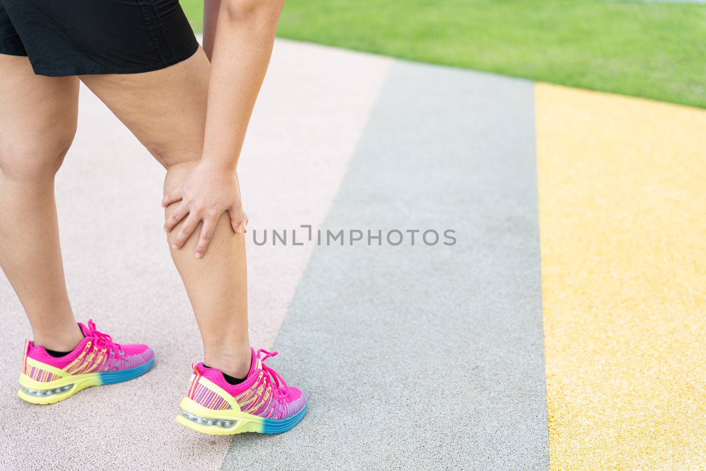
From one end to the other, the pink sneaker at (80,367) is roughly 0.24 m.
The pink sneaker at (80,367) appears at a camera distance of 1.71 m.
